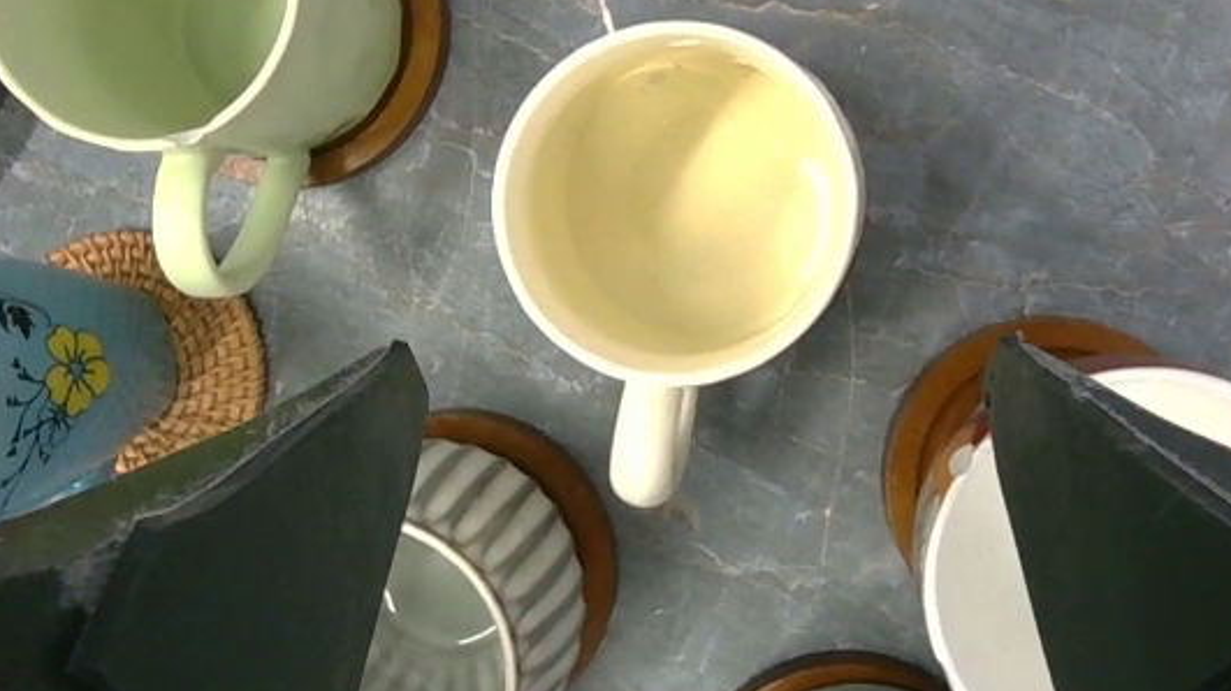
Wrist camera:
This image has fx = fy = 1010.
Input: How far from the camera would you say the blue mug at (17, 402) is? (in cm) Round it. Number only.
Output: 25
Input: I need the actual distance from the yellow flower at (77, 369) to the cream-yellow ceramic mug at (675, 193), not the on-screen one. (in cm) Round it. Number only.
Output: 18
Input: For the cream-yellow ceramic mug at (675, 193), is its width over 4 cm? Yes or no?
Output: yes
